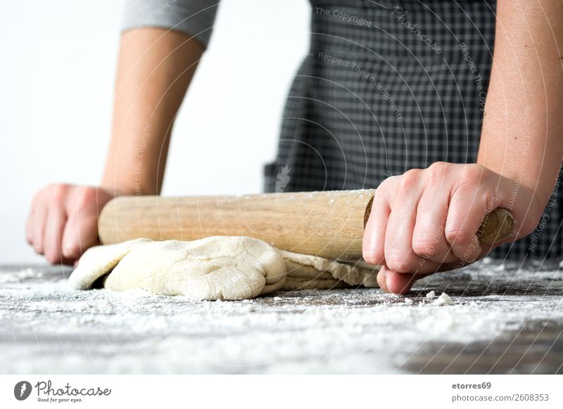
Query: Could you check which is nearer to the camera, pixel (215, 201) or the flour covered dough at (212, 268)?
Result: The flour covered dough at (212, 268)
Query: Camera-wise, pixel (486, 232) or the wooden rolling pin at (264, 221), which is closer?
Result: Pixel (486, 232)
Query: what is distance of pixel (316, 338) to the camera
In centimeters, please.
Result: Approximately 51.0 centimeters
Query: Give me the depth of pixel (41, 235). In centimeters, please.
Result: Approximately 86.6 centimeters
